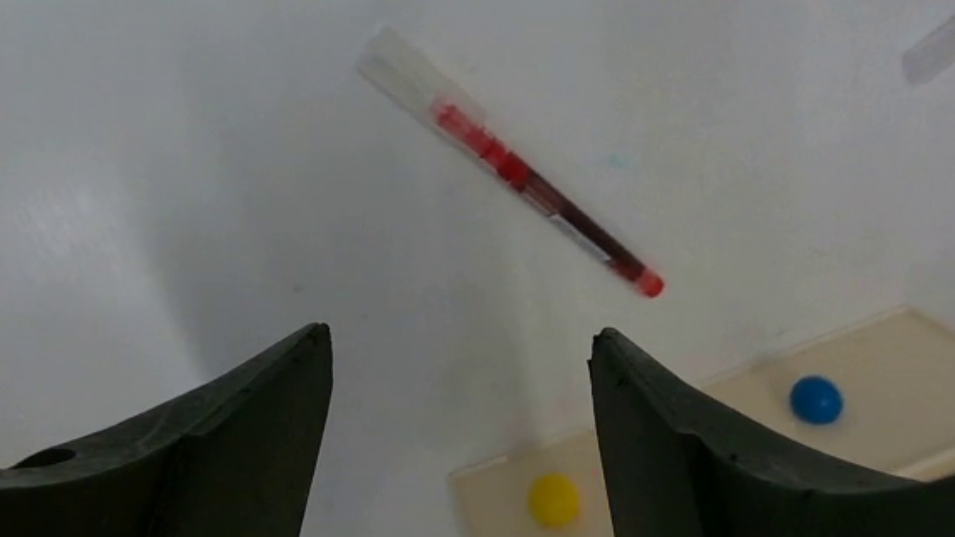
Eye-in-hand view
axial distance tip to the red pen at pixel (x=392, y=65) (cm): 9.7
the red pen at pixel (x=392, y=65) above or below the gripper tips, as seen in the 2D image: above
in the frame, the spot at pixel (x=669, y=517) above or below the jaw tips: below
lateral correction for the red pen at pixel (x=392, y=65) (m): left 0.023
